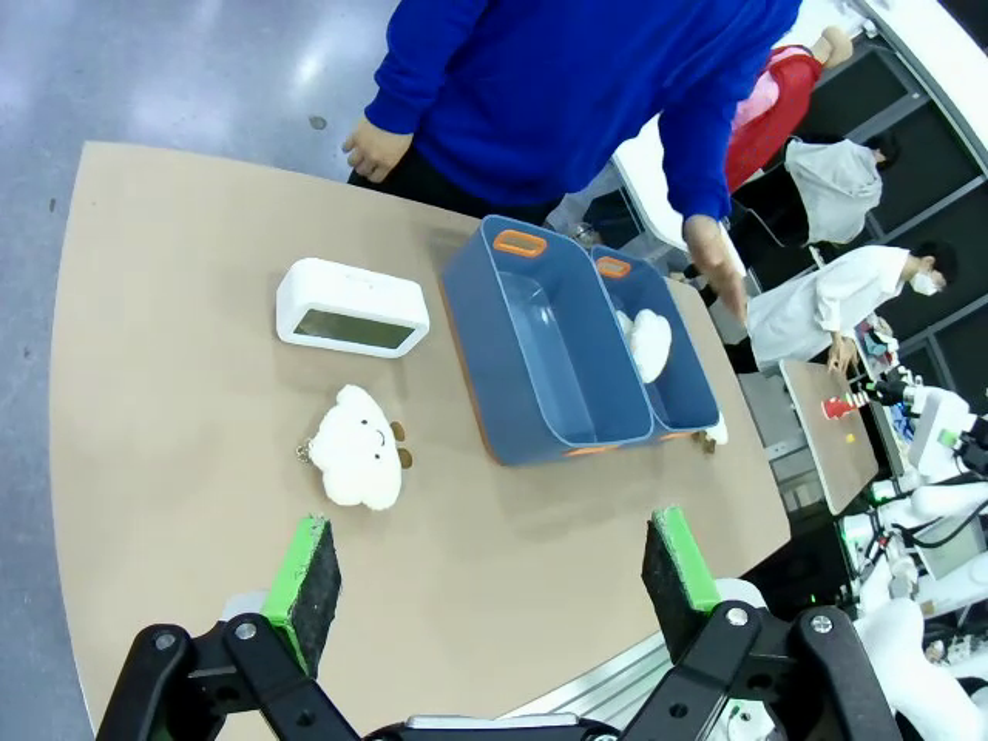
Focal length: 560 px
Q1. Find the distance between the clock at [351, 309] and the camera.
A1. Approx. 0.465 metres.

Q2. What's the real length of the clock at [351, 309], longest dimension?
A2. Approx. 0.144 metres.

